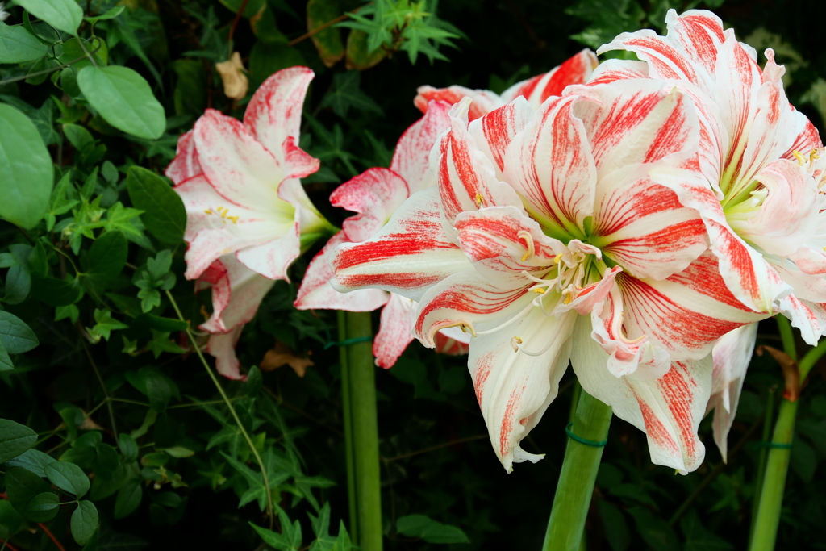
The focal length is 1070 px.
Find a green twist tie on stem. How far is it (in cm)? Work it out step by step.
Pixel: (348, 342)
Edges: (323, 346), (372, 337)
Size in the image = sqrt((372 - 323)^2 + (346 - 337)^2) = 50 px
Physical size ≈ 2.7 cm
Distance = focal length * physical size / size in the image = 1070 * 2.7 / 50 = 57.8 cm
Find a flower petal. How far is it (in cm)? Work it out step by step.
Pixel: (519, 379)
Edges: (502, 465), (539, 308)
Size in the image = sqrt((539 - 502)^2 + (465 - 308)^2) = 161 px
Physical size ≈ 6.7 cm
Distance = focal length * physical size / size in the image = 1070 * 6.7 / 161 = 44.5 cm
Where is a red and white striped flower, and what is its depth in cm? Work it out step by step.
Pixel: (564, 263)
Edges: (452, 114), (702, 451)
Size in the image = sqrt((702 - 452)^2 + (451 - 114)^2) = 420 px
Physical size ≈ 16.9 cm
Distance = focal length * physical size / size in the image = 1070 * 16.9 / 420 = 43.1 cm
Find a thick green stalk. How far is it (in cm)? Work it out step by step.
Pixel: (348, 428)
Edges: (341, 310), (356, 541)
Size in the image = sqrt((356 - 341)^2 + (541 - 310)^2) = 231 px
Physical size ≈ 13.1 cm
Distance = focal length * physical size / size in the image = 1070 * 13.1 / 231 = 60.7 cm
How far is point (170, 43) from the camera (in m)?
0.671
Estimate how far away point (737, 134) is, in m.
0.446
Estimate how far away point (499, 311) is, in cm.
45.3
